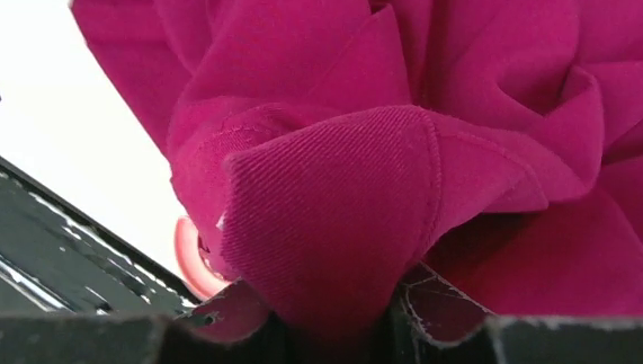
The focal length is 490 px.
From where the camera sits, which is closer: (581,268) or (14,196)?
(581,268)

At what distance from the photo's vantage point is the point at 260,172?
79 mm

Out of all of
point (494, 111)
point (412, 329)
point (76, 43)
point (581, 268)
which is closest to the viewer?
point (412, 329)

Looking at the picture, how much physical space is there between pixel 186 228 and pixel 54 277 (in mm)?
118

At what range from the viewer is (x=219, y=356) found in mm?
48

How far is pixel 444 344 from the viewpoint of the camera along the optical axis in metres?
0.049

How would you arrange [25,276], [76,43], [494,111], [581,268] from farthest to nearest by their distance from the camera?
1. [25,276]
2. [76,43]
3. [494,111]
4. [581,268]

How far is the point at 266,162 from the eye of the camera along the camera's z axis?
8.0cm

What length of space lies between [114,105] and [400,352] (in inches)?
13.08

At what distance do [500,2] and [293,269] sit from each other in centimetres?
26.6

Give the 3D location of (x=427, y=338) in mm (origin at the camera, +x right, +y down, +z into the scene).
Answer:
(13, 19, 60)

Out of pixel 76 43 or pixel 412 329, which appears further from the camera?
pixel 76 43

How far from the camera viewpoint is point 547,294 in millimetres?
230

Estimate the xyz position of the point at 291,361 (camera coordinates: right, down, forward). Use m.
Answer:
(-0.006, 0.034, 0.093)

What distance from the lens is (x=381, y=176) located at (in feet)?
0.279

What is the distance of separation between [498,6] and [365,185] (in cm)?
25.3

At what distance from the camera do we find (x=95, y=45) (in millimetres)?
349

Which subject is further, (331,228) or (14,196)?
(14,196)

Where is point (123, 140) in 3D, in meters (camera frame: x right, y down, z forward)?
(-0.144, -0.031, 0.361)

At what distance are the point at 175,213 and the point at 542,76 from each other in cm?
26.4

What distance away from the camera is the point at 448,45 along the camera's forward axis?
295 millimetres

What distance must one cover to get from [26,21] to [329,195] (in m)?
0.380

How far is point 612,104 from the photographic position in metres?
0.274
